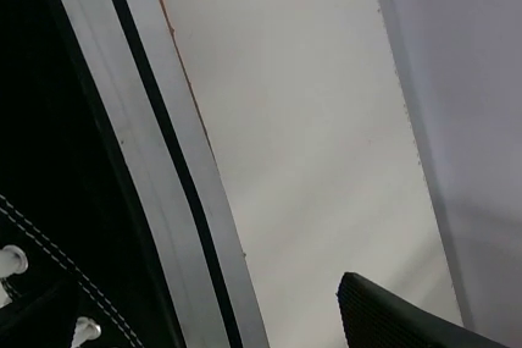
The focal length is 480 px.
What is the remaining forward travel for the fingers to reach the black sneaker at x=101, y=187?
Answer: 1.1 centimeters
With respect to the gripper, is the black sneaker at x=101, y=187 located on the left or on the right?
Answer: Left
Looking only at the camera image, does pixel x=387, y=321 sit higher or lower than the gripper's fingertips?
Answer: Lower
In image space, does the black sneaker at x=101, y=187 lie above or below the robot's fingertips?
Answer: Above
